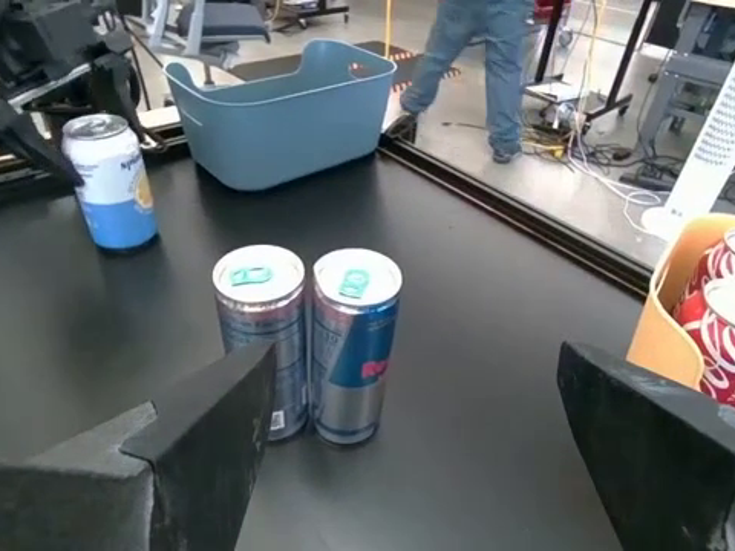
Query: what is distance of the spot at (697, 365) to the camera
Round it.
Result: 29 cm.
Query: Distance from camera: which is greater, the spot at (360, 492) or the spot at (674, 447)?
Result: The spot at (360, 492).
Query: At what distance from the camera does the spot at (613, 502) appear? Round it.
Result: 9 cm.
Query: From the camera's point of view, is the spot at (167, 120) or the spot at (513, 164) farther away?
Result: The spot at (513, 164).
